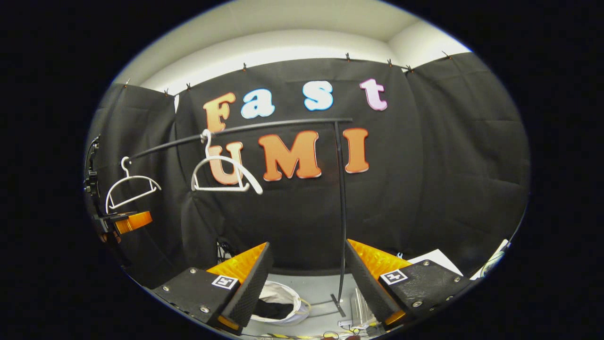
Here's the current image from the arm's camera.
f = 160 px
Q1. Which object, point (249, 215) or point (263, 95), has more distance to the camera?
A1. point (249, 215)

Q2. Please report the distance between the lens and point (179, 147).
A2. 96.7 cm

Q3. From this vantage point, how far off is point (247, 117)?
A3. 94.3 cm

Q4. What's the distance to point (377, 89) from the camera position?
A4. 84.8 cm

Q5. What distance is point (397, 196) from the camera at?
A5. 99.2 cm

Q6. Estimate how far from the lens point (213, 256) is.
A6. 103.8 cm

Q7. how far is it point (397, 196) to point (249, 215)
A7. 116.3 cm

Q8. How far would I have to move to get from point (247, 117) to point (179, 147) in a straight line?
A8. 71.9 cm

